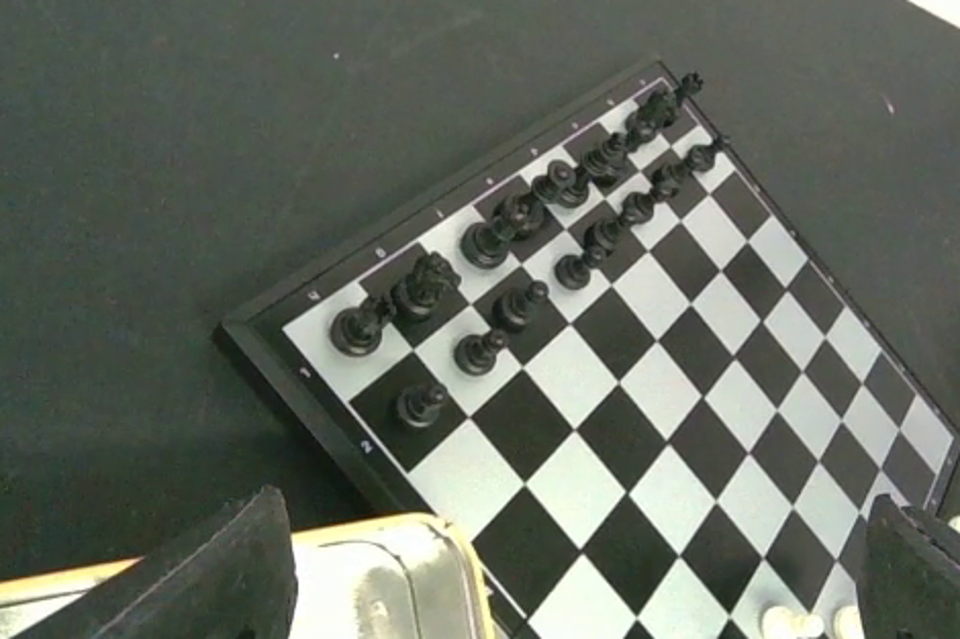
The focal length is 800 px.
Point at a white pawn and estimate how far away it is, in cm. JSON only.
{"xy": [783, 627], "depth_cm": 31.8}
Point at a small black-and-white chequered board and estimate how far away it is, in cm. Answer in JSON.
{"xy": [664, 470], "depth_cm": 32.7}
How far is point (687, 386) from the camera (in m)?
0.352
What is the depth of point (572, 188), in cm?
35.2
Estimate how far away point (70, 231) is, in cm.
25.9
